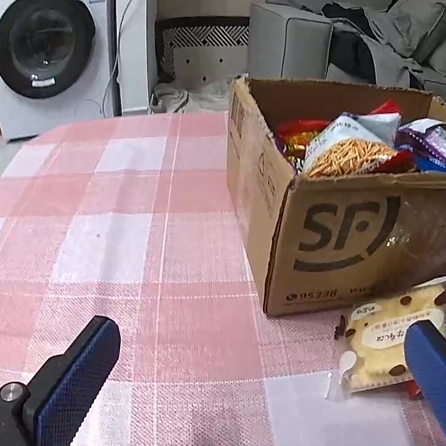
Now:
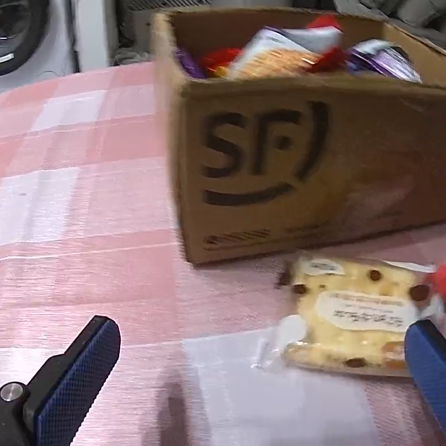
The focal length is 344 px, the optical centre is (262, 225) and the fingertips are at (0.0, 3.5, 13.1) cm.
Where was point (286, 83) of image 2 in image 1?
[371, 181]
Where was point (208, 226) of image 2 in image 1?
[291, 287]
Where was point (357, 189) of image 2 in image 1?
[409, 259]
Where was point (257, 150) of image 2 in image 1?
[342, 231]
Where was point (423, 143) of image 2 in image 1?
out of view
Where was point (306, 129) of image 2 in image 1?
[381, 216]
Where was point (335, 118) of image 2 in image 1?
[403, 207]
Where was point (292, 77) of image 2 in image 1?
[374, 176]
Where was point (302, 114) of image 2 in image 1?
[380, 205]
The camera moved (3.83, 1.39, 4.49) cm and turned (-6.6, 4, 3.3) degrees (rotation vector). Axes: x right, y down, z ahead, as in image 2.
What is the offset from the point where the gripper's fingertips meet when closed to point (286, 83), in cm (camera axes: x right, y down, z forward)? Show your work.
In image 1: (371, 181)
Lens distortion: too large to triangulate
Estimated depth ~ 15.4 cm
Right of the camera ~ 1.1 cm
Down from the camera ~ -6.8 cm
From the fingertips = (right, down, depth) - fingertips = (1.1, -6.8, 15.4) - (0.0, 3.5, 13.1) = (1.1, -10.3, 2.3) cm
Between the fingers? no
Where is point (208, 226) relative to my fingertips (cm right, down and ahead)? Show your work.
In image 1: (291, 287)
Lens distortion: small
Corrected for the turn = (291, 287) rotated by (6.6, -4, -3.3) degrees = (269, 246)
Parallax in x = 269 - 208 = 61 px
Pixels from centre = 269 - 262 = 7 px
Depth = (focal length * move right - pixels from centre * move ahead) / parallax = (344 * 3.83 - 7 * 4.49) / 61 = (1317.52 - 31.43) / 61 = 1286.09 / 61 = 21.1 cm
Right of the camera = (x - centre x) * depth / focal length = (208 - 262) * 21.1 / 344 = -3.3 cm
Down from the camera = (y - centre y) * depth / focal length = (226 - 225) * 21.1 / 344 = 0.1 cm
From the fingertips = (right, down, depth) - fingertips = (-3.3, 0.1, 21.1) - (0.0, 3.5, 13.1) = (-3.3, -3.4, 8.0) cm
Between the fingers? no
